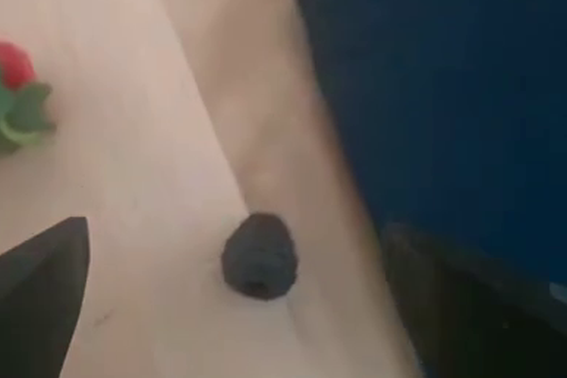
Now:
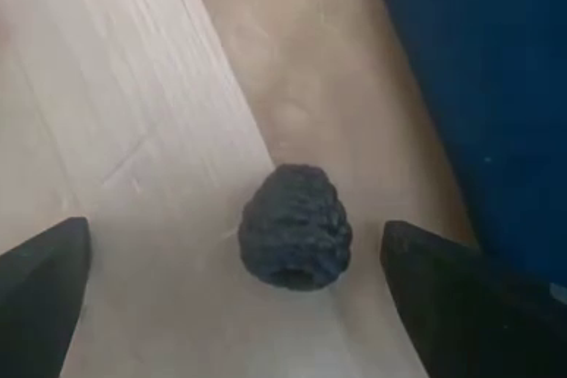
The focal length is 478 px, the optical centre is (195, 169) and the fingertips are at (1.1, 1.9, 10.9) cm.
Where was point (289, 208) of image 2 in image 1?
[256, 240]
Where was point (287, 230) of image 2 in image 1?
[254, 254]
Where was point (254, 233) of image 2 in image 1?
[231, 257]
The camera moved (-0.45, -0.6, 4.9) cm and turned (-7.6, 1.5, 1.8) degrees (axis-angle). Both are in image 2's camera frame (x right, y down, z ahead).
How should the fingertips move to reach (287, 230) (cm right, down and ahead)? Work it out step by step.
In image 1: (254, 254)
Lens distortion: small
Without the rotation = (254, 254) rotated by (7.6, -1.5, -1.8) degrees = (242, 188)
Parallax in x = 242 − 287 = -45 px
Pixels from centre = 242 − 195 = 47 px
Depth = (focal length × move right − pixels from centre × move ahead) / parallax = (478 × (-0.45) − 47 × 4.9) / (-45) = (-215.1 − 230.3) / (-45) = -445.4 / (-45) = 9.9 cm
Right of the camera = (x − centre x) × depth / focal length = (287 − 195) × 9.9 / 478 = 1.9 cm
Down from the camera = (y − centre y) × depth / focal length = (230 − 169) × 9.9 / 478 = 1.3 cm
Offset = (right, down, depth) − fingertips = (1.9, 1.3, 9.9) − (1.1, 1.9, 10.9) = (0.8, -0.6, -1.0) cm
If I closed now, would that point be between the fingertips? yes
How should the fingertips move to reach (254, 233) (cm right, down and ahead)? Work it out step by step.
In image 1: (231, 257)
Lens distortion: small
Without the rotation = (231, 257) rotated by (7.6, -1.5, -1.8) degrees = (220, 192)
Parallax in y = 192 − 233 = -41 px
Pixels from centre = 192 − 169 = 23 px
Depth = (focal length × move down − pixels from centre × move ahead) / parallax = (478 × (-0.6) − 23 × 4.9) / (-41) = (-286.8 − 112.7) / (-41) = -399.5 / (-41) = 9.7 cm
Right of the camera = (x − centre x) × depth / focal length = (254 − 195) × 9.7 / 478 = 1.2 cm
Down from the camera = (y − centre y) × depth / focal length = (233 − 169) × 9.7 / 478 = 1.3 cm
Offset = (right, down, depth) − fingertips = (1.2, 1.3, 9.7) − (1.1, 1.9, 10.9) = (0.1, -0.6, -1.2) cm
If I closed now, would that point be between the fingertips? yes
